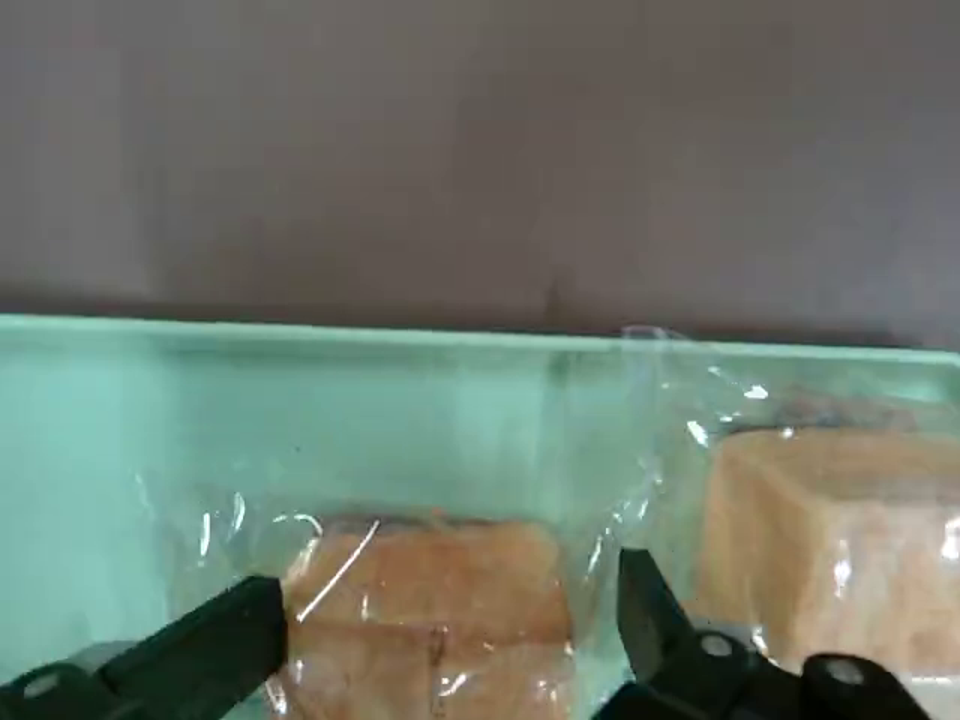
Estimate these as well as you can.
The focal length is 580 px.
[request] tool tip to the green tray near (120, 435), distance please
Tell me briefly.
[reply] That's about 94 millimeters.
